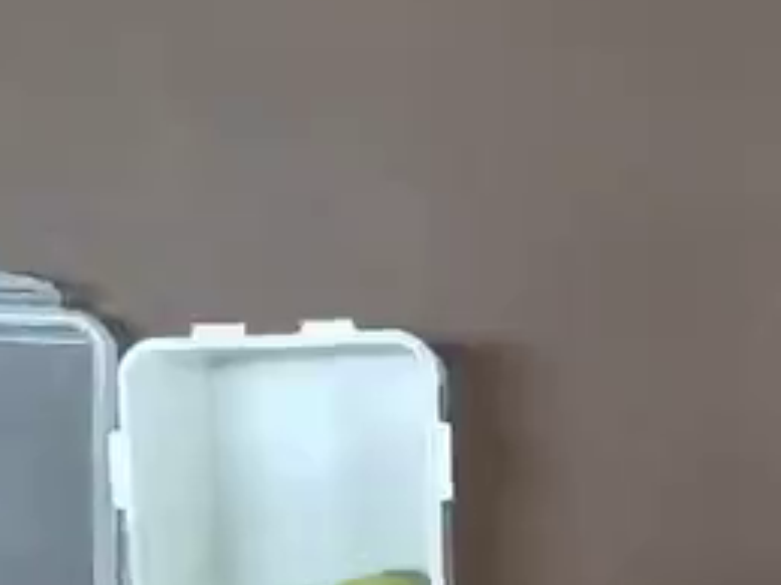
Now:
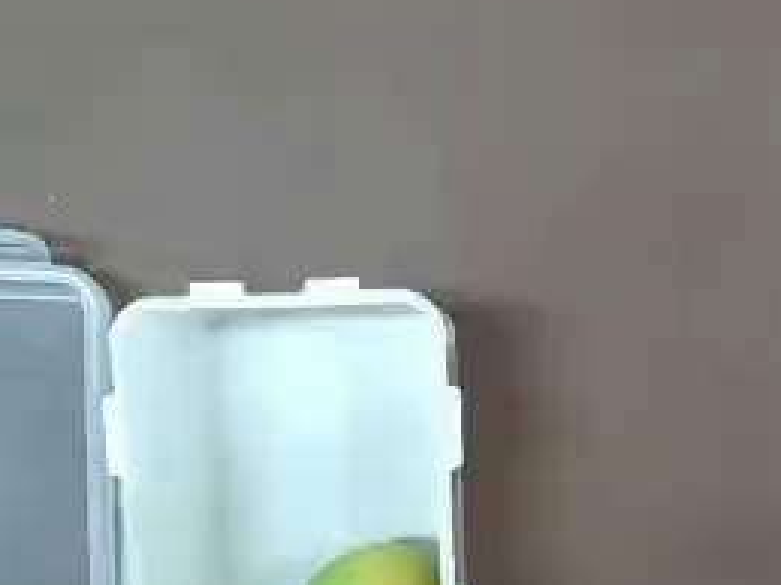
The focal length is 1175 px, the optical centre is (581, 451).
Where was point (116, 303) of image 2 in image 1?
[122, 344]
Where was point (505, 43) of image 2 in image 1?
[492, 98]
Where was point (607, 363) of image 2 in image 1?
[591, 400]
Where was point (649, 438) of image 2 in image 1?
[633, 472]
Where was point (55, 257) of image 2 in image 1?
[65, 301]
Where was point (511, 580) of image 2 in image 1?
out of view
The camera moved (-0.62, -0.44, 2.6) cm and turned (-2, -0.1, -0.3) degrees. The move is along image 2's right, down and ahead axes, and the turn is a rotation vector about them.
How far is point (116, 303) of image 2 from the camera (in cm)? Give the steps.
Same point in image 1: (122, 344)
Lens distortion: small
Without the rotation = (122, 344) rotated by (2, 0.1, 0.3) degrees = (123, 300)
Parallax in x = 123 - 116 = 7 px, too small to triangulate
Estimated depth: about 61.3 cm
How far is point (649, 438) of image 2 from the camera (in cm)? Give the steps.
Same point in image 1: (633, 472)
Lens distortion: small
Without the rotation = (633, 472) rotated by (2, 0.1, 0.3) degrees = (635, 431)
Parallax in x = 635 - 649 = -14 px
Pixels from centre = 635 - 581 = 54 px
Depth = (focal length * move right - pixels from centre * move ahead) / parallax = (1175 * (-0.62) - 54 * 2.6) / (-14) = (-728.5 - 140.4) / (-14) = -868.9 / (-14) = 62.1 cm
